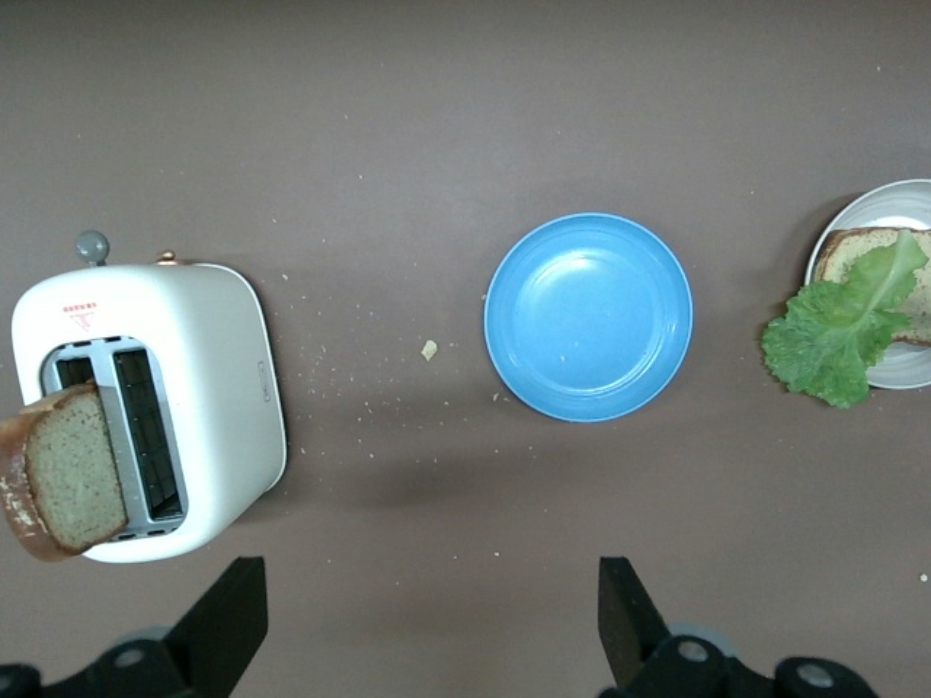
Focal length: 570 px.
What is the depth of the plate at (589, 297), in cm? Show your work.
True size: about 19.9 cm
Edge pixels: (588, 213), (588, 420)
Size in pixels = 420 - 213 = 207 px
Distance = focal length * true size / size in pixels = 570 * 19.9 / 207 = 54.8 cm
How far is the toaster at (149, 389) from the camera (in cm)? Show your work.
True size: about 21.5 cm
Edge pixels: (122, 265), (186, 552)
Size in pixels = sqrt((186 - 122)^2 + (552 - 265)^2) = 294 px
Distance = focal length * true size / size in pixels = 570 * 21.5 / 294 = 41.7 cm
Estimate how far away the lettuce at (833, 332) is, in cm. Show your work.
True size: about 15.2 cm
Edge pixels: (798, 392), (885, 246)
Size in pixels = sqrt((885 - 798)^2 + (392 - 246)^2) = 170 px
Distance = focal length * true size / size in pixels = 570 * 15.2 / 170 = 51.0 cm
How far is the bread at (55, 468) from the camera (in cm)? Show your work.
True size: about 10.1 cm
Edge pixels: (38, 402), (78, 553)
Size in pixels = sqrt((78 - 38)^2 + (553 - 402)^2) = 156 px
Distance = focal length * true size / size in pixels = 570 * 10.1 / 156 = 36.9 cm
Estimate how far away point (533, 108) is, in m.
0.53
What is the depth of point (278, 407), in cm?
54.7
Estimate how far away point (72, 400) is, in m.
0.38
